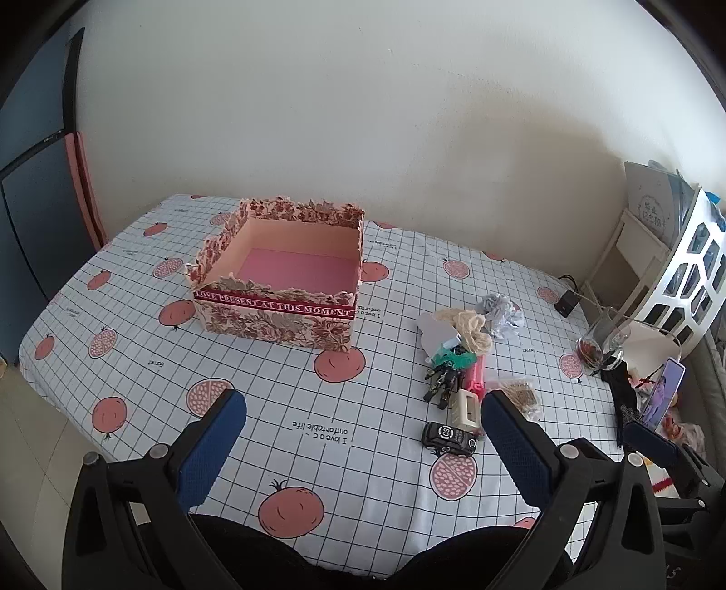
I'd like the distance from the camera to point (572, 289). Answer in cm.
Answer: 63.4
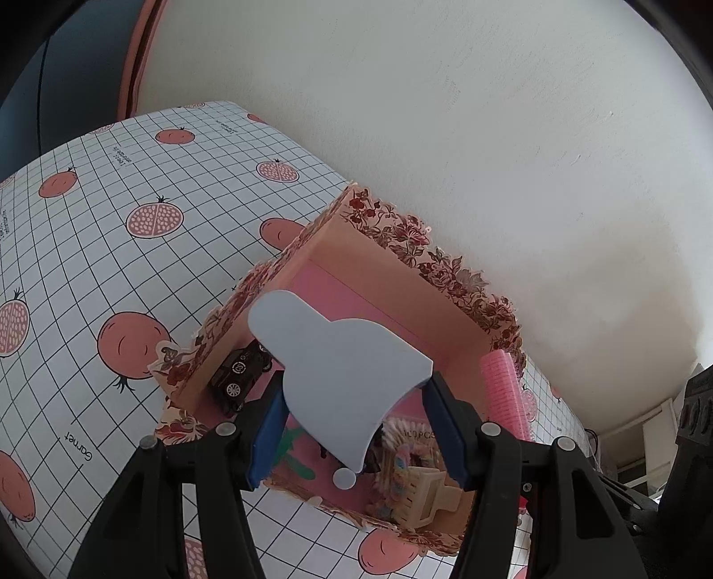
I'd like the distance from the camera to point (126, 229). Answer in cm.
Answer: 21.1
